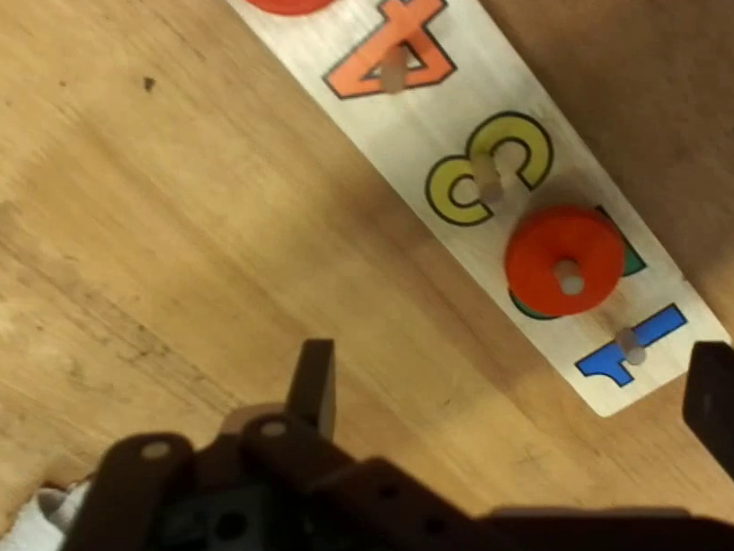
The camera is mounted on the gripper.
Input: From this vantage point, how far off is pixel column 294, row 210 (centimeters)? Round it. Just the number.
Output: 23
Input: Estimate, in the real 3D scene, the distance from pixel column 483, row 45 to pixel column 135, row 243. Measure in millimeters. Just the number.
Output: 137
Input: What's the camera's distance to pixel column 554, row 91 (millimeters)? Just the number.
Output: 202
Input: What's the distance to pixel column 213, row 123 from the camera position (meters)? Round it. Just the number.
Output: 0.22
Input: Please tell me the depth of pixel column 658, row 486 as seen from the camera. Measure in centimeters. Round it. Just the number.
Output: 27
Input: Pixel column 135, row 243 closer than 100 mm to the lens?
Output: Nope.
